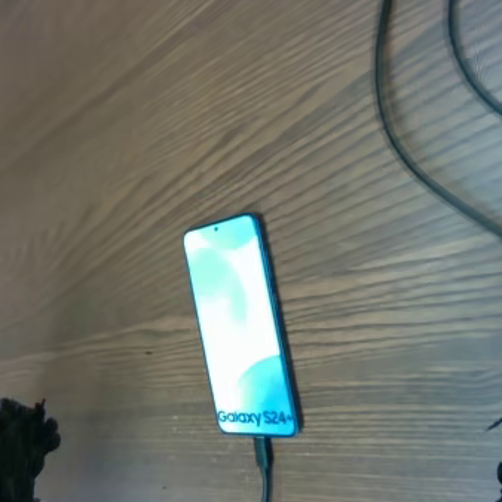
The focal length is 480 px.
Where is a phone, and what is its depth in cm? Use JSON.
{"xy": [227, 254], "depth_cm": 35.3}
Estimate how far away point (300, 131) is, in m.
0.321
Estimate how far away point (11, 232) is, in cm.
54.7
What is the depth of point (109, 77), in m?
0.428
